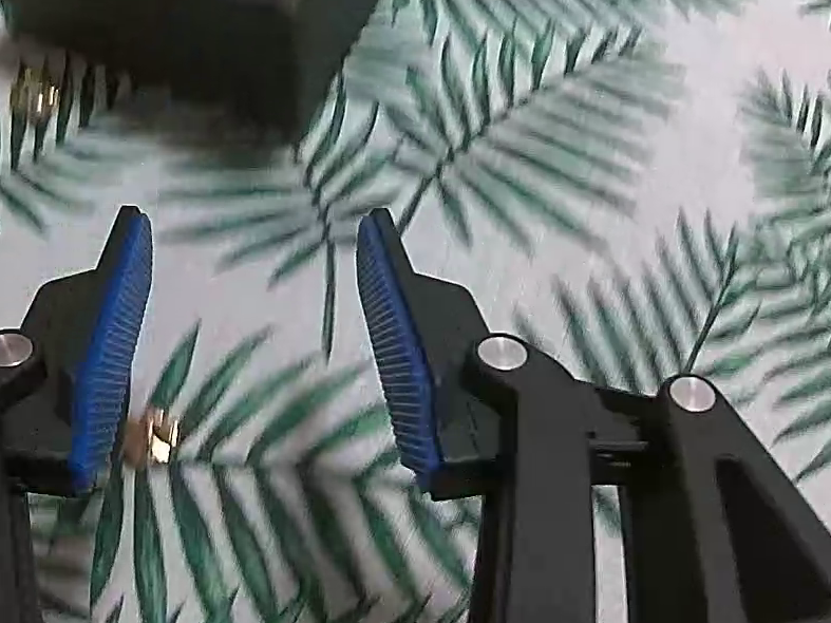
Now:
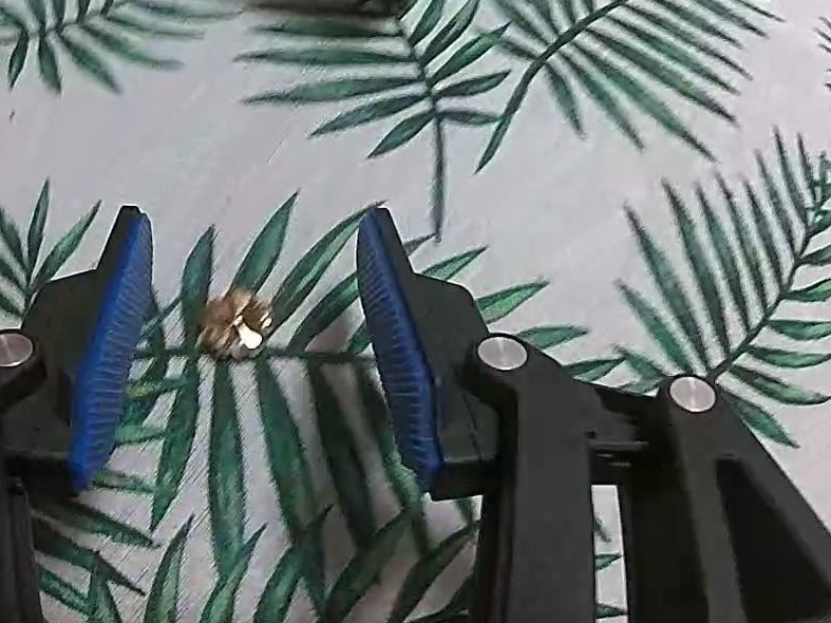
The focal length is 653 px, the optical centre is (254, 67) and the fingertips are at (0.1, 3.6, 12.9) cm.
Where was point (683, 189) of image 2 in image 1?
[576, 287]
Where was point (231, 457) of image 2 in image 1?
[152, 548]
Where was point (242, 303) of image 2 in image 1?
[154, 419]
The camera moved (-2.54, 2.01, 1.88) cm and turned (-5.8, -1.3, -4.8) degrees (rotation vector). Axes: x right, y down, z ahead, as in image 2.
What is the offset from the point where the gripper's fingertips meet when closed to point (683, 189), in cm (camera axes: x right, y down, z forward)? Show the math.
Same point in image 1: (576, 287)
Lens distortion: too large to triangulate
Depth by eye ~ 14.4 cm
Right of the camera ~ 11.4 cm
Down from the camera ~ 3.3 cm
Offset = (right, down, depth) - fingertips = (11.4, 3.3, 14.4) - (0.1, 3.6, 12.9) = (11.3, -0.3, 1.5) cm
Between the fingers? no
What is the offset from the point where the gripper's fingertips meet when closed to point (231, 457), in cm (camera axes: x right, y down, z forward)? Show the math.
Same point in image 1: (152, 548)
Lens distortion: too large to triangulate
Depth by eye ~ 11.5 cm
Right of the camera ~ -0.5 cm
Down from the camera ~ 7.9 cm
Offset = (right, down, depth) - fingertips = (-0.5, 7.9, 11.5) - (0.1, 3.6, 12.9) = (-0.6, 4.3, -1.4) cm
Between the fingers? no
